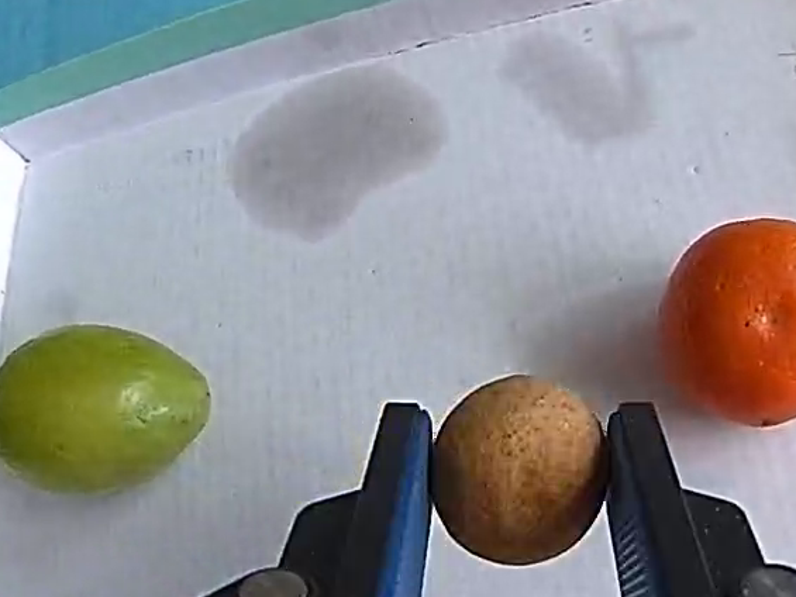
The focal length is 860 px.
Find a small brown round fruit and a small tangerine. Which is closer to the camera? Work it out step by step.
Small brown round fruit: pixel (516, 468), depth ~ 11.3 cm
Small tangerine: pixel (762, 316), depth ~ 14.8 cm
Depths: 11.3 < 14.8
Closer to the camera: small brown round fruit
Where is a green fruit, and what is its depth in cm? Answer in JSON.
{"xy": [93, 404], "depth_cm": 16.5}
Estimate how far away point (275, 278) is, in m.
0.21
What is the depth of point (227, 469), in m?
0.19
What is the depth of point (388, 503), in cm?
9.7
